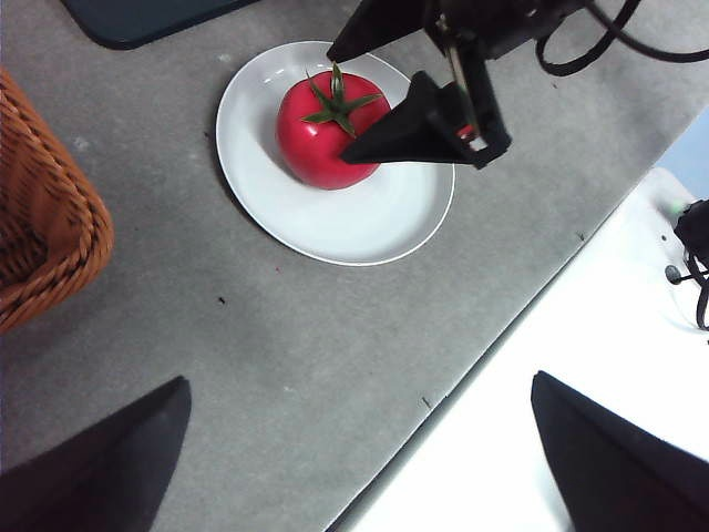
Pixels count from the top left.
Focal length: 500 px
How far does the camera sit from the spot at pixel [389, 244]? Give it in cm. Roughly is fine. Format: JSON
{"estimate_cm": 38}
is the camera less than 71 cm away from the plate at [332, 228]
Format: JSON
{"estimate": true}
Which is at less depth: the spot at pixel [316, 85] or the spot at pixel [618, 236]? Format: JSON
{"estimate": "spot at pixel [316, 85]"}
